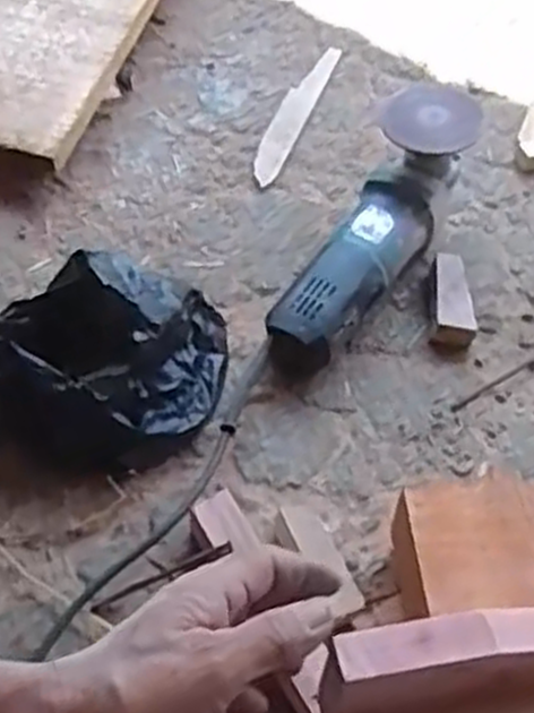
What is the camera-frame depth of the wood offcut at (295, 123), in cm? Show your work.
Edges: (333, 47), (259, 187)
True size parallel to the image plane: about 16.4 cm
Size in pixels = sqrt((333 - 259)^2 + (187 - 47)^2) = 158 px
Focal length: about 910 px
Distance = focal length * true size / size in pixels = 910 * 16.4 / 158 = 94.5 cm
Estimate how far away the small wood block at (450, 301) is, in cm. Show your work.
Edges: (456, 254), (453, 350)
True size parallel to the image plane: about 8.1 cm
Size in pixels = sqrt((456 - 453)^2 + (350 - 254)^2) = 96 px
Distance = focal length * true size / size in pixels = 910 * 8.1 / 96 = 76.8 cm
